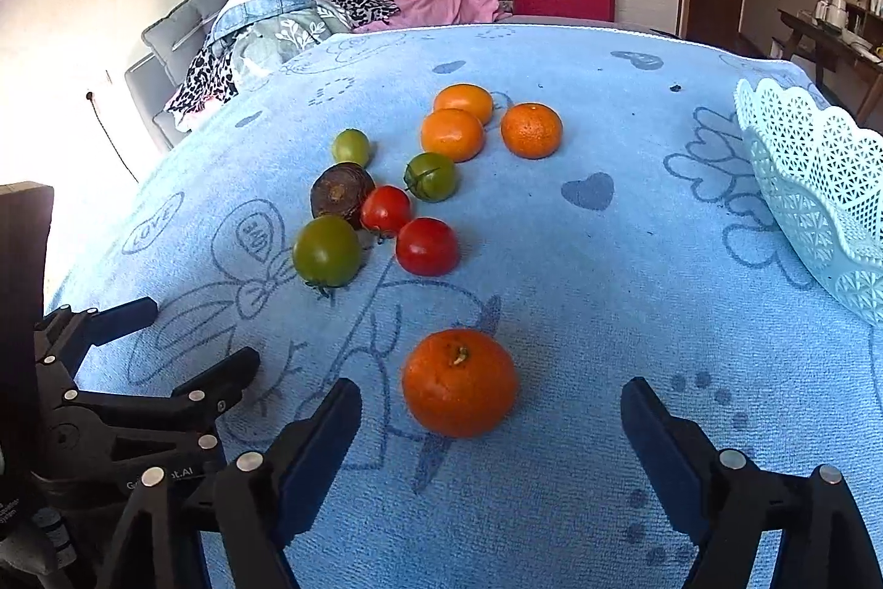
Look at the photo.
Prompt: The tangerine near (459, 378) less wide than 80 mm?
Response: yes

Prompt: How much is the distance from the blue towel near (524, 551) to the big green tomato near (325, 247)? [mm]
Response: 151 mm

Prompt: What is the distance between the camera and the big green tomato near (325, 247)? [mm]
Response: 165 mm

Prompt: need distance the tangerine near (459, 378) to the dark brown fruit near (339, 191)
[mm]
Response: 139 mm

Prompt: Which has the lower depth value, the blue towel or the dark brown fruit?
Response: the blue towel

